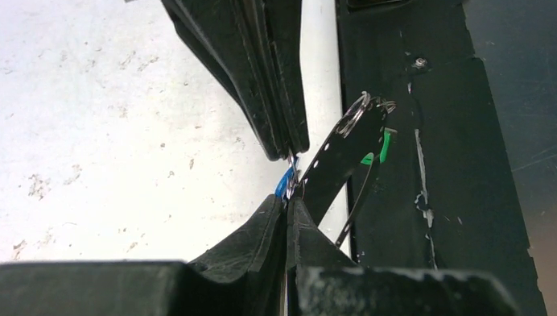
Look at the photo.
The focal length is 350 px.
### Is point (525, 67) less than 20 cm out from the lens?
No.

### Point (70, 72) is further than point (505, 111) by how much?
Approximately 17.4 cm.

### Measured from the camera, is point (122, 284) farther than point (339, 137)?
No.

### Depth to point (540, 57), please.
Approximately 30.6 cm.

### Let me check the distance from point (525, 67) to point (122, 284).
Approximately 37.7 cm.

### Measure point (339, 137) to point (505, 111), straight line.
Approximately 22.9 cm.

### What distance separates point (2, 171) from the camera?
Approximately 43.3 cm.

